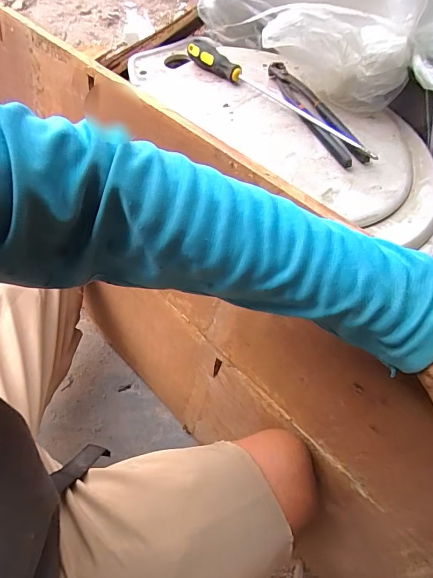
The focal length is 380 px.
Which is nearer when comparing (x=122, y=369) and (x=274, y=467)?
(x=274, y=467)

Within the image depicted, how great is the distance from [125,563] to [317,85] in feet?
2.001

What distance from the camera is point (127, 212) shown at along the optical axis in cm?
22.4

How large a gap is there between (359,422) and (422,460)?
60mm

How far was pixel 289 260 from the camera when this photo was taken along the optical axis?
0.781 ft

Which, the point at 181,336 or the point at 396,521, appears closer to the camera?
the point at 396,521

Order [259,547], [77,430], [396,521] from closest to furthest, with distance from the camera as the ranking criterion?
[259,547] → [396,521] → [77,430]

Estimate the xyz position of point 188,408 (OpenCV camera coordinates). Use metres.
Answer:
(-0.047, 0.200, 0.635)

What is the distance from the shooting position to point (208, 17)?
27.01 inches

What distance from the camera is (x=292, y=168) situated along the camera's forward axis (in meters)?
0.484

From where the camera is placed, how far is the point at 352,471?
413 millimetres

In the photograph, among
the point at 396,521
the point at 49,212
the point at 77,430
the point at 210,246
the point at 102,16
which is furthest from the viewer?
the point at 102,16

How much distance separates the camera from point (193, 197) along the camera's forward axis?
9.03 inches

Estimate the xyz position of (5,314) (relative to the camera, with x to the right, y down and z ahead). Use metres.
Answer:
(-0.278, 0.033, 0.499)

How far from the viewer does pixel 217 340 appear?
0.500 meters

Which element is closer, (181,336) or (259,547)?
(259,547)

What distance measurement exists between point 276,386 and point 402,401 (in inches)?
6.00

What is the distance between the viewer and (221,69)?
0.565 meters

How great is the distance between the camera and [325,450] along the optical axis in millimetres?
430

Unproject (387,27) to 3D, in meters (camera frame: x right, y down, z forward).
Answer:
(0.209, -0.318, 0.461)

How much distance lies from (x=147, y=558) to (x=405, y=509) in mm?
256

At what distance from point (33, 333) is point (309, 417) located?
36.6 cm

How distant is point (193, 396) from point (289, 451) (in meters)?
0.227
